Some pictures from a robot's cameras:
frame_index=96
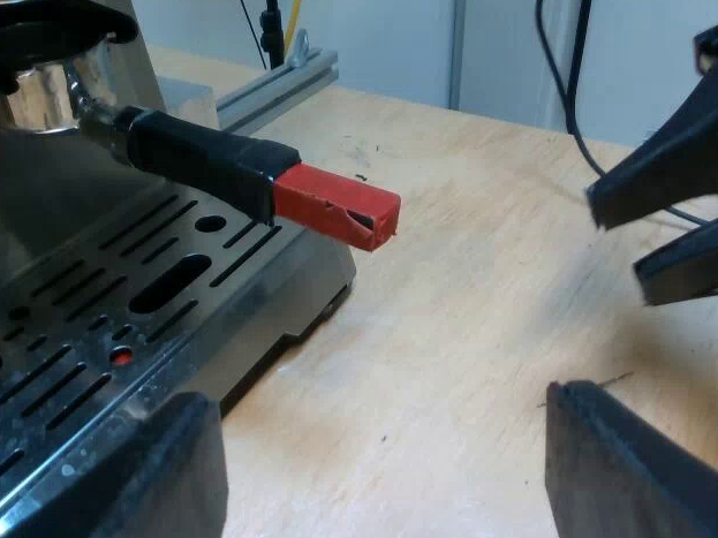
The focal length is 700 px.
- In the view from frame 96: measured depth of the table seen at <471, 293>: 45.5 centimeters
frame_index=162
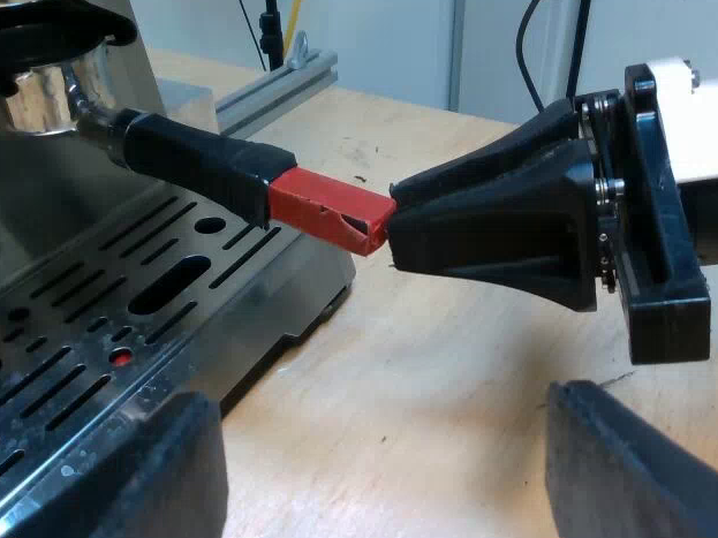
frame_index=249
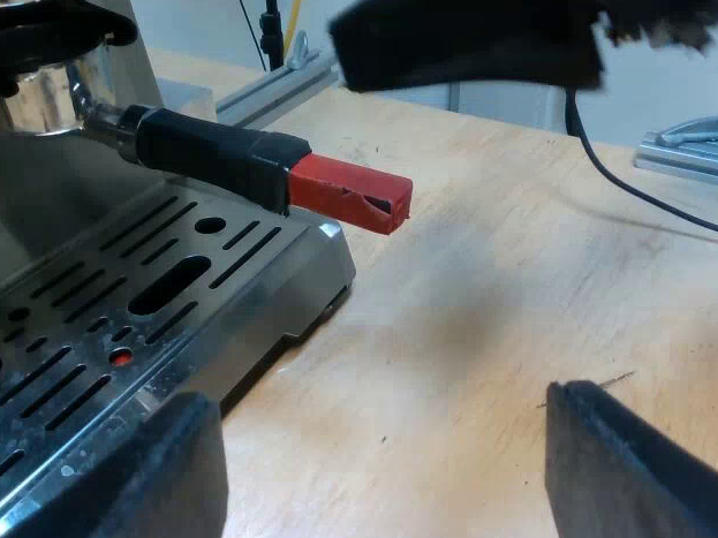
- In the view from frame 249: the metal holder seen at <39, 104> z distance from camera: 29.5 centimeters
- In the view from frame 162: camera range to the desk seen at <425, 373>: 39.6 centimeters
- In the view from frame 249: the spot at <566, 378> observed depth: 39.2 centimeters
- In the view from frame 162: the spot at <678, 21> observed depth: 128.6 centimeters
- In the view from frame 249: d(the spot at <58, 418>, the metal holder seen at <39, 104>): 13.3 centimeters
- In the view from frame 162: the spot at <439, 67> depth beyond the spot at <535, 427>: 109.3 centimeters
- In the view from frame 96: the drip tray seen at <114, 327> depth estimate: 34.6 centimeters
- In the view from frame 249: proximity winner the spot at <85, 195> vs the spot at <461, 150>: The spot at <85, 195>
